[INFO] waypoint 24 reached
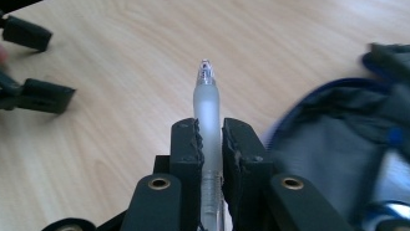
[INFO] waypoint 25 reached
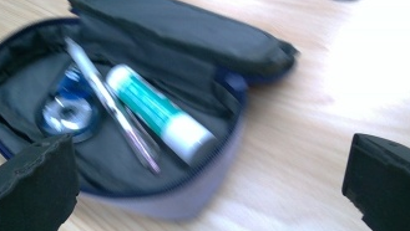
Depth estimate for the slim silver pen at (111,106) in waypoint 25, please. From where the picture was taken, the slim silver pen at (111,106) in waypoint 25 is about 202 mm away.
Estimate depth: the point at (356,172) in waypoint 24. As far as I can tell, the point at (356,172) in waypoint 24 is 181 mm from the camera.
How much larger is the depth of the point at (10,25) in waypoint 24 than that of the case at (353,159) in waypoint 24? From the viewpoint, the point at (10,25) in waypoint 24 is farther than the case at (353,159) in waypoint 24 by approximately 57 mm.
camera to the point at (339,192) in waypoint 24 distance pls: Measured from the camera, the point at (339,192) in waypoint 24 is 171 mm away.
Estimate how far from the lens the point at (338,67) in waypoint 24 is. From where the picture was taken, the point at (338,67) in waypoint 24 is about 256 mm away.
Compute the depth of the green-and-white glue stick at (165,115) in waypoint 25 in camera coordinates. The green-and-white glue stick at (165,115) in waypoint 25 appears at a camera distance of 184 mm.
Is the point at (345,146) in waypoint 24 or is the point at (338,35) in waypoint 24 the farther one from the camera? From the camera's viewpoint, the farther of the point at (345,146) in waypoint 24 and the point at (338,35) in waypoint 24 is the point at (338,35) in waypoint 24.
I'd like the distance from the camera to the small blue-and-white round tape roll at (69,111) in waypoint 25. The distance between the lens and the small blue-and-white round tape roll at (69,111) in waypoint 25 is 204 mm.
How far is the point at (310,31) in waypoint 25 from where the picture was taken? Along the camera's viewing axis, the point at (310,31) in waypoint 25 is 274 mm out.
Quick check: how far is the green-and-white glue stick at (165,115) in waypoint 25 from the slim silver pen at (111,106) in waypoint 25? Straight-line distance, the green-and-white glue stick at (165,115) in waypoint 25 to the slim silver pen at (111,106) in waypoint 25: 48 mm.
